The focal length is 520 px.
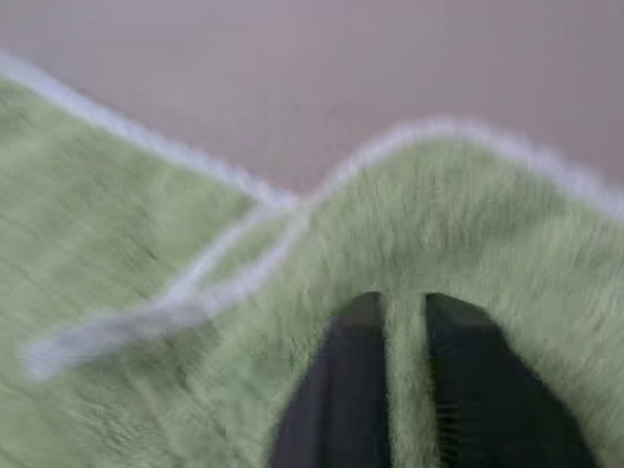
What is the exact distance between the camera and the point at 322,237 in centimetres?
11.8

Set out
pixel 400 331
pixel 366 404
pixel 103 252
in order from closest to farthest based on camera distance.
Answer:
pixel 366 404
pixel 400 331
pixel 103 252

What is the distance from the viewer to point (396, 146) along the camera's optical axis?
13.2cm

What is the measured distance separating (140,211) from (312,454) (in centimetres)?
10.9

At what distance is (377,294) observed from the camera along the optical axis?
87 mm

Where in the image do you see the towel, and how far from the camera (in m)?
[87,332], 0.125 m

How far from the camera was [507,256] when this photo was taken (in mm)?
105

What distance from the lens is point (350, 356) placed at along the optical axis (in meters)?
0.07

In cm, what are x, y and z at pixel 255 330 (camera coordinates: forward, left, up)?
(11.0, 1.2, -2.0)

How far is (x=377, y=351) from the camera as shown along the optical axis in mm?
74

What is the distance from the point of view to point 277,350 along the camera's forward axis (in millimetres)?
105

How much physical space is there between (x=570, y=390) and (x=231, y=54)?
16.3cm

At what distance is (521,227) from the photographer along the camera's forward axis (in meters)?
0.11

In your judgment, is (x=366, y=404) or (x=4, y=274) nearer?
(x=366, y=404)

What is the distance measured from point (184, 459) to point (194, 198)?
0.242ft

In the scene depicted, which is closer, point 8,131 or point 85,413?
point 85,413

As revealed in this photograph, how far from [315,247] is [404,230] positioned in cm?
2.0

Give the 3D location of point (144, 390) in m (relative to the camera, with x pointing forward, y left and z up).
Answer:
(0.111, 0.035, -0.033)
